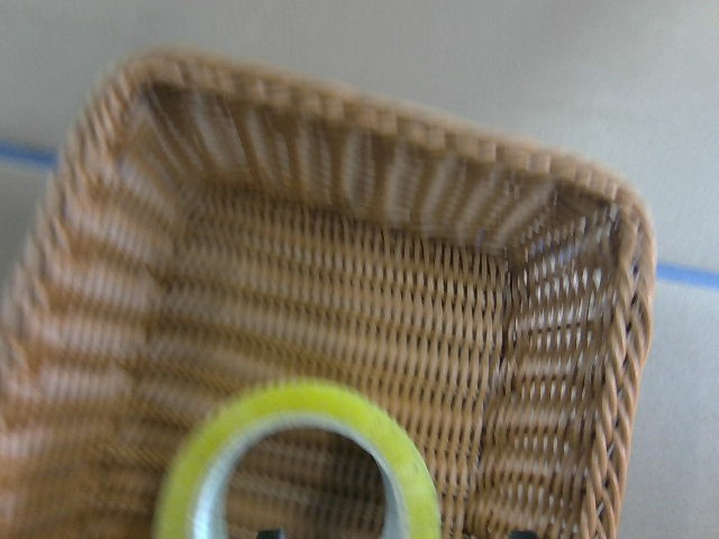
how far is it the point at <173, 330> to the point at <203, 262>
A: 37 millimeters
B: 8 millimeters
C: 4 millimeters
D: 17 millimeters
A: 37 millimeters
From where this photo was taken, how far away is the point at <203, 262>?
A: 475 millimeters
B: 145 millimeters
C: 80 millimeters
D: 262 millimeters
D: 262 millimeters
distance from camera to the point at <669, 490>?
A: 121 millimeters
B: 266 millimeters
B: 266 millimeters
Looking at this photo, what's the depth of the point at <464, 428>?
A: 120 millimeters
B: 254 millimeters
B: 254 millimeters
